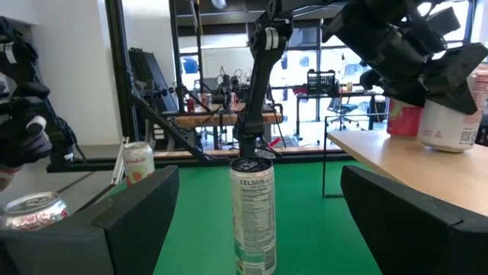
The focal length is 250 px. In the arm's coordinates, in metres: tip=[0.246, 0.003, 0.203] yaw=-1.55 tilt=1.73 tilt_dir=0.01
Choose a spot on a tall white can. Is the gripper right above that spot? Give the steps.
Tall white can: at (252, 169)
Spot straight below the gripper: below the image
Error right in the image: about -0.002 m
Error up in the image: about 0.159 m
Image right, in the arm's axes = (cos(yaw), sin(yaw)) = (cos(-1.55), sin(-1.55)) = (0.021, -1.000)
Image up, in the arm's axes = (-sin(yaw), cos(yaw)) = (1.000, 0.021)
Move = error right * image right + error up * image up = -0.002 * (0.021, -1.000) + 0.159 * (1.000, 0.021) = (0.159, 0.005) m
Goal = tip + move = (0.246, 0.003) + (0.159, 0.005) = (0.405, 0.008) m
Distance to move = sqrt(0.159^2 + 0.005^2) = 0.159 m
Lined up (within 0.02 m)? 0.159 >= 0.02, so no
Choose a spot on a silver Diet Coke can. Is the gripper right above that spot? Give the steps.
Silver Diet Coke can: at (36, 210)
Spot straight below the gripper: below the image
Error right in the image: about -0.270 m
Error up in the image: about 0.179 m
Image right, in the arm's axes = (cos(yaw), sin(yaw)) = (cos(-1.55), sin(-1.55)) = (0.021, -1.000)
Image up, in the arm's axes = (-sin(yaw), cos(yaw)) = (1.000, 0.021)
Move = error right * image right + error up * image up = -0.270 * (0.021, -1.000) + 0.179 * (1.000, 0.021) = (0.173, 0.274) m
Goal = tip + move = (0.246, 0.003) + (0.173, 0.274) = (0.419, 0.277) m
Distance to move = sqrt(0.173^2 + 0.274^2) = 0.324 m
Lined up (within 0.02 m)? 0.324 >= 0.02, so no
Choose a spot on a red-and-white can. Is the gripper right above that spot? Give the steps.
Red-and-white can: at (406, 113)
Spot straight below the gripper: below the image
Error right in the image: about 0.273 m
Error up in the image: about 0.321 m
Image right, in the arm's axes = (cos(yaw), sin(yaw)) = (cos(-1.55), sin(-1.55)) = (0.021, -1.000)
Image up, in the arm's axes = (-sin(yaw), cos(yaw)) = (1.000, 0.021)
Move = error right * image right + error up * image up = 0.273 * (0.021, -1.000) + 0.321 * (1.000, 0.021) = (0.327, -0.266) m
Goal = tip + move = (0.246, 0.003) + (0.327, -0.266) = (0.573, -0.263) m
Distance to move = sqrt(0.327^2 + (-0.266)^2) = 0.422 m
Lined up (within 0.02 m)? 0.422 >= 0.02, so no
